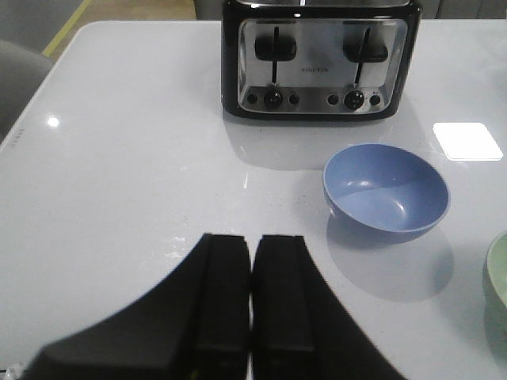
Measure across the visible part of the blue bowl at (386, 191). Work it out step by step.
True size ≈ 13.4 cm
Opposite edges: (325, 169), (447, 207)
Apparent size = √((447 − 325)² + (207 − 169)²) = 128 px
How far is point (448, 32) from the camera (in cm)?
81.5
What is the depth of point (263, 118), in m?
0.578
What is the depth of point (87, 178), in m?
0.512
